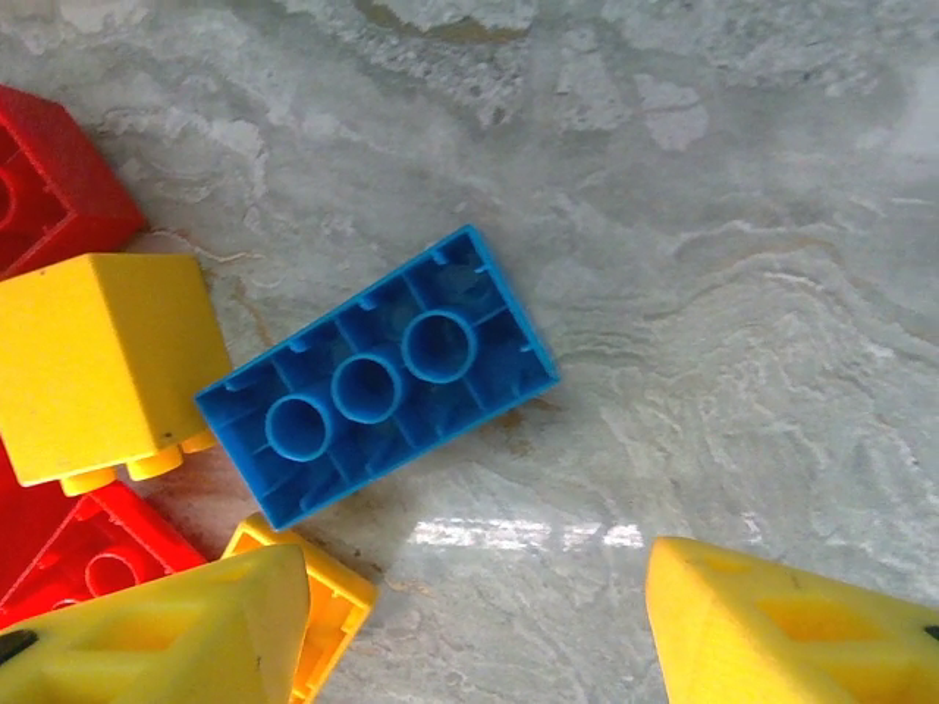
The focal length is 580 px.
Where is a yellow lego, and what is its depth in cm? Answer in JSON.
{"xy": [112, 336], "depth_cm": 10.3}
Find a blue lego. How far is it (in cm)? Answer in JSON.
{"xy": [435, 351], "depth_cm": 10.8}
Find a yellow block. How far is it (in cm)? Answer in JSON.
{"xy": [344, 597], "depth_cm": 11.4}
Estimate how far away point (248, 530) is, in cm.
11.4
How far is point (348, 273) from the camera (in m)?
0.13
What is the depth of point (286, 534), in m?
0.12
